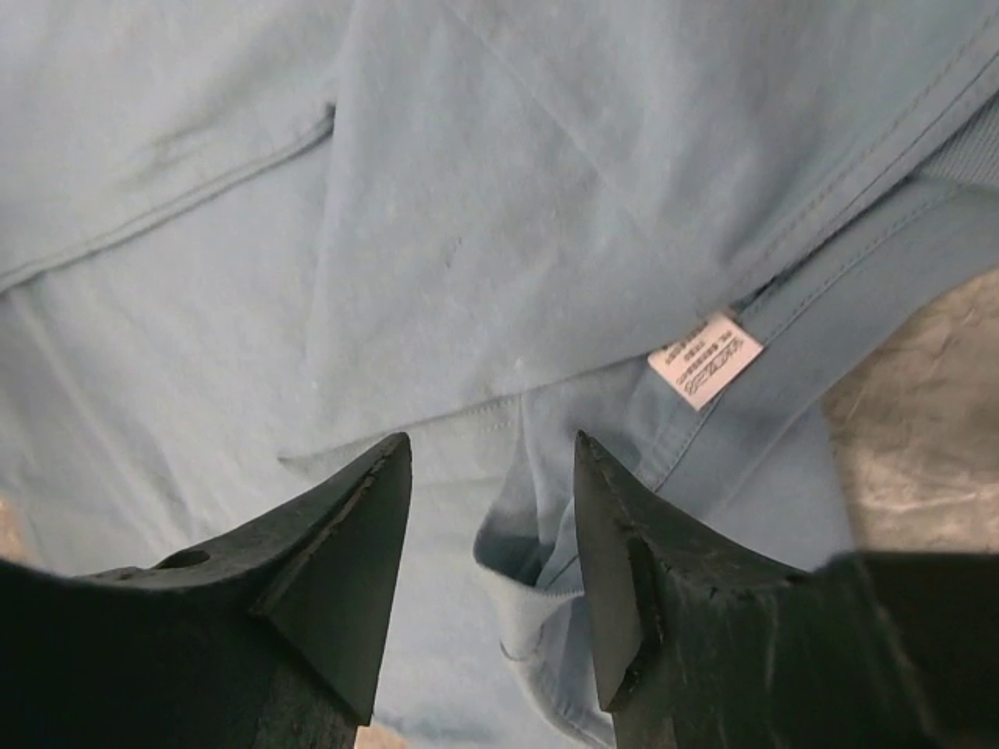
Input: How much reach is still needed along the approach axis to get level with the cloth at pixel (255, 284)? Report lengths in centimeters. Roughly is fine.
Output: It's 11 cm.
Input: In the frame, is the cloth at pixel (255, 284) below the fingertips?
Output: No.
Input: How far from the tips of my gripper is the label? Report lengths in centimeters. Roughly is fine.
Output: 6 cm.
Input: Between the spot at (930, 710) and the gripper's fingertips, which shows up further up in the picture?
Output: In the picture, the gripper's fingertips appear further up.
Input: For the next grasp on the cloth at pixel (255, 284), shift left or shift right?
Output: Left, judging by the image.
